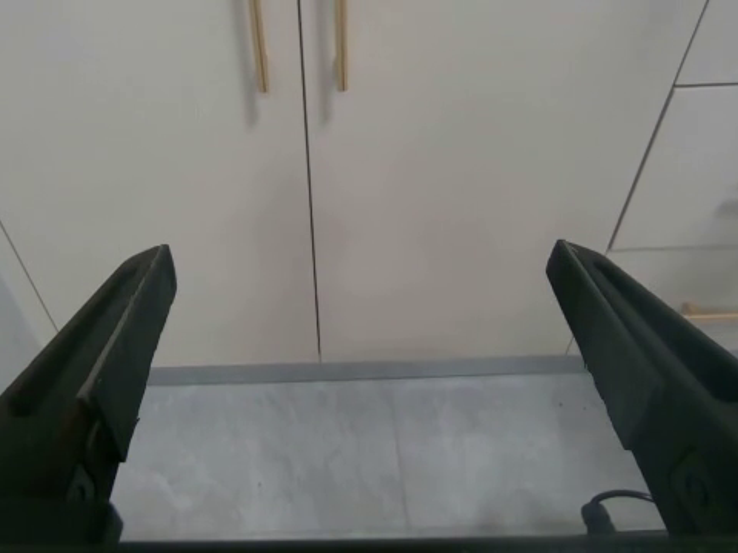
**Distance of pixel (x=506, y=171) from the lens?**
642 mm from the camera.

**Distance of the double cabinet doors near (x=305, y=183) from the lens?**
626 mm from the camera.

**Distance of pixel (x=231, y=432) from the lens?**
846 mm from the camera.

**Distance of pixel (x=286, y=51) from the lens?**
529 mm from the camera.

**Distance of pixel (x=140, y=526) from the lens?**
720 mm from the camera.

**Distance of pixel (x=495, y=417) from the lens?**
898 mm from the camera.

